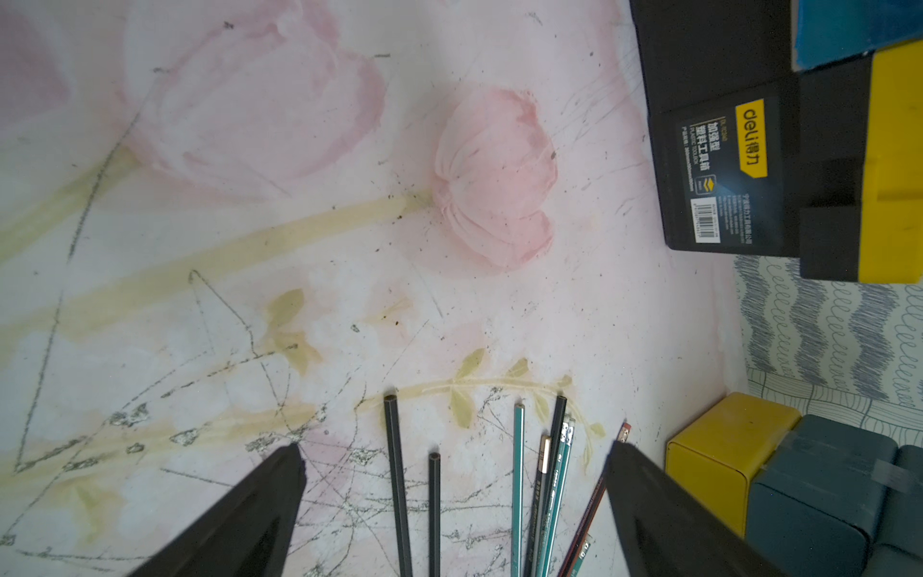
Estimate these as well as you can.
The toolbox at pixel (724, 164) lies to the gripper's right.
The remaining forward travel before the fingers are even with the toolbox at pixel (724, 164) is eight inches.
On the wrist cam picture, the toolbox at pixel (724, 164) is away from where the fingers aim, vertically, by two inches up.
